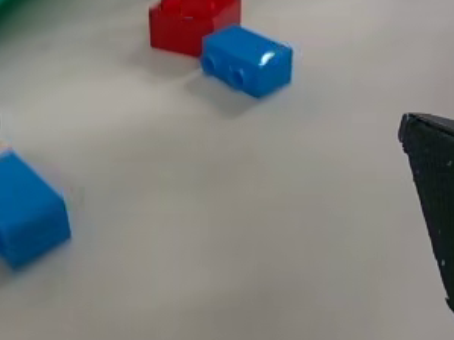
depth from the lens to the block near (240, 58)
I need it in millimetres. 237 millimetres.
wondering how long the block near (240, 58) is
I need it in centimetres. 3.8 centimetres.
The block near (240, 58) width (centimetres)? 2.4 centimetres.
